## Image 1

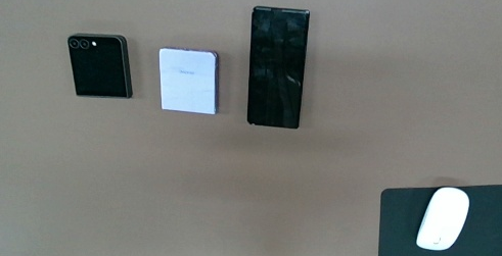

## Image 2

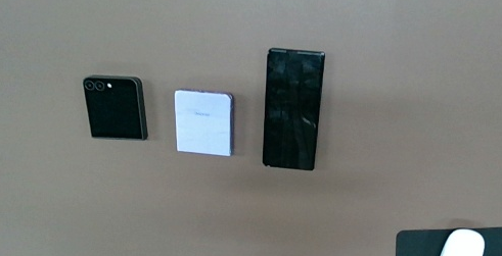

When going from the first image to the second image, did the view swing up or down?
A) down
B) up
B) up
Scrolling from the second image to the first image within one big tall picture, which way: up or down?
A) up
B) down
B) down
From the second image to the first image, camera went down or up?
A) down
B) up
A) down
